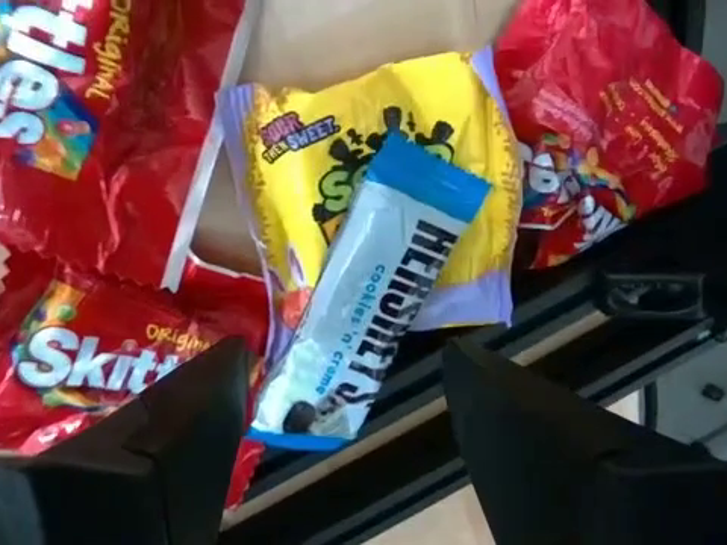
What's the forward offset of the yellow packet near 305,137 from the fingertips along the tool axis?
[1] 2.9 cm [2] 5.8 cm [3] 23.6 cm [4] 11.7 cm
[1] 2.9 cm
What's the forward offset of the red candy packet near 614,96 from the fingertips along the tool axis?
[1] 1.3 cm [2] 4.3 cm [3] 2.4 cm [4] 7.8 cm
[2] 4.3 cm
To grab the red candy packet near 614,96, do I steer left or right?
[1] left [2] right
[2] right
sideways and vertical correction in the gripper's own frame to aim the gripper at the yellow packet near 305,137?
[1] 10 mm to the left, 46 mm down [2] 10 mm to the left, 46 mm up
[2] 10 mm to the left, 46 mm up
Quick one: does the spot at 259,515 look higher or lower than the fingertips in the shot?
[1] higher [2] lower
[2] lower
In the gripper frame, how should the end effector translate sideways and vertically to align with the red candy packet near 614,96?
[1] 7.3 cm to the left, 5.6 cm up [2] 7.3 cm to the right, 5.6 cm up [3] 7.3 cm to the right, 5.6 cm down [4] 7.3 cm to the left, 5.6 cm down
[2] 7.3 cm to the right, 5.6 cm up
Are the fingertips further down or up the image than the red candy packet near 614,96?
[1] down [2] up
[1] down
